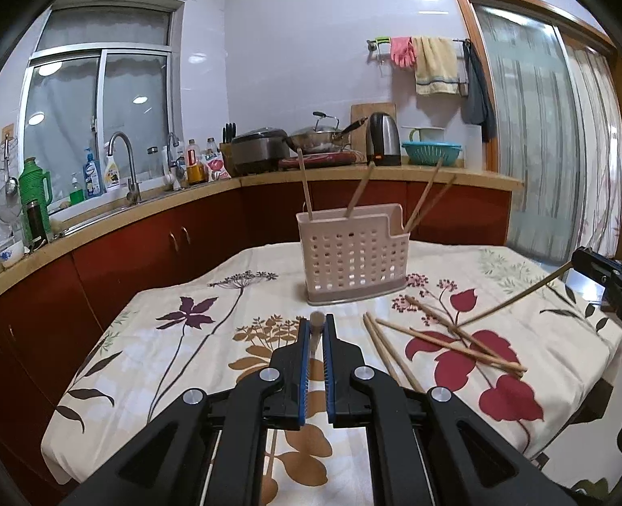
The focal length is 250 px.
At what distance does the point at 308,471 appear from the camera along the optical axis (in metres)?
0.16

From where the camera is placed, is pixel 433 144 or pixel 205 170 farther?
pixel 205 170

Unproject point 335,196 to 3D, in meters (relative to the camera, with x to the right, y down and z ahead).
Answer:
(0.088, -0.207, 0.895)

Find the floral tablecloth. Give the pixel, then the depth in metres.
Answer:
(159, 348), 0.321 metres

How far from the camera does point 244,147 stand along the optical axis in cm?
112.4

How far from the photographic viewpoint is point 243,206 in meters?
1.11

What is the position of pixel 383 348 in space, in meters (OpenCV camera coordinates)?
(0.097, 0.126, 0.302)

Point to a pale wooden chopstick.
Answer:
(316, 320)

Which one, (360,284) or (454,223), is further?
(454,223)

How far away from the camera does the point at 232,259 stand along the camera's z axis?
0.71m

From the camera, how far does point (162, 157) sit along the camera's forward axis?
120.9 cm

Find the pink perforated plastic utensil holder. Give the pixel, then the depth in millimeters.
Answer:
[353,258], 389 millimeters

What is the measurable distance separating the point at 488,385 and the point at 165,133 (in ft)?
6.28

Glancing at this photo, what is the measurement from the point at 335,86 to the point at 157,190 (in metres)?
1.19

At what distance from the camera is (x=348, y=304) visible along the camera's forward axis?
405 millimetres

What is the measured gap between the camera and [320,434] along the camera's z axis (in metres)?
0.20

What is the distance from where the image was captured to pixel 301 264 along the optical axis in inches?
23.53

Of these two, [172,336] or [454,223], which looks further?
[454,223]

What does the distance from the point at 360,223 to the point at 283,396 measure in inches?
12.50

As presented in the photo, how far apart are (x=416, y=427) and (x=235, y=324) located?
0.36 meters
